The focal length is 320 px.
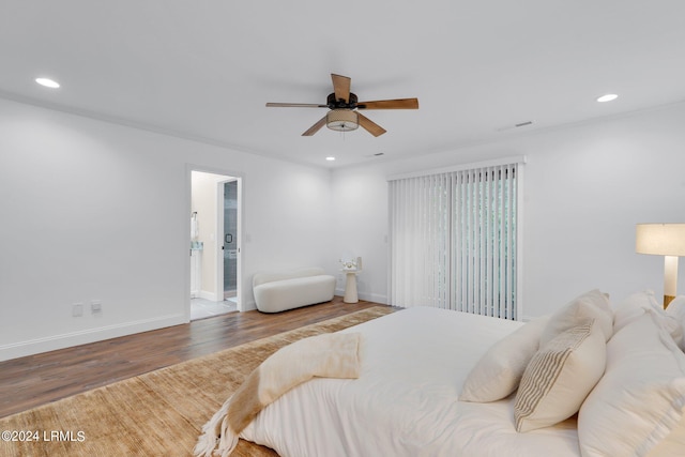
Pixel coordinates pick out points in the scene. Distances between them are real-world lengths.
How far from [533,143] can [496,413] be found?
397 cm

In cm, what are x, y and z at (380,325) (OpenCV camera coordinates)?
(30, 77, 254)

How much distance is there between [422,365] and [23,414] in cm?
267

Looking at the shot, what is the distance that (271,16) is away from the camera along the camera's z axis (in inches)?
79.7

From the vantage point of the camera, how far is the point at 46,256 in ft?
11.2

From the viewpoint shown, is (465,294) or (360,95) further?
(465,294)

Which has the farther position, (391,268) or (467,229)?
(391,268)

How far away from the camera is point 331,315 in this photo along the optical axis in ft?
16.0

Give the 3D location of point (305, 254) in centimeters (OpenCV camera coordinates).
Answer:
(-70, 49, 615)

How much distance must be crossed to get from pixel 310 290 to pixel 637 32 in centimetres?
476

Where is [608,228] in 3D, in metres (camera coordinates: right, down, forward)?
(3.05, 0.00, 3.71)

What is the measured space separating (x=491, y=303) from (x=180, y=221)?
447cm

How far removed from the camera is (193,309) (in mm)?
5332

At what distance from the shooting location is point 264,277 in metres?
5.28

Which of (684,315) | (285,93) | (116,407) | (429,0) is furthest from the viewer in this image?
(285,93)

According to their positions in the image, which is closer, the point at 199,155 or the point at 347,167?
the point at 199,155

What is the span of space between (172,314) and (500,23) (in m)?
4.69

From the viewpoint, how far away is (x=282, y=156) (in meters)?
5.61

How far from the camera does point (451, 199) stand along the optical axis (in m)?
4.94

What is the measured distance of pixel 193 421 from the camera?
6.89ft

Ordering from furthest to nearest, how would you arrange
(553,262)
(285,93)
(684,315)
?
(553,262) > (285,93) > (684,315)

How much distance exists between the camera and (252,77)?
2.78 m

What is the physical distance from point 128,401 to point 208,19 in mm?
2690
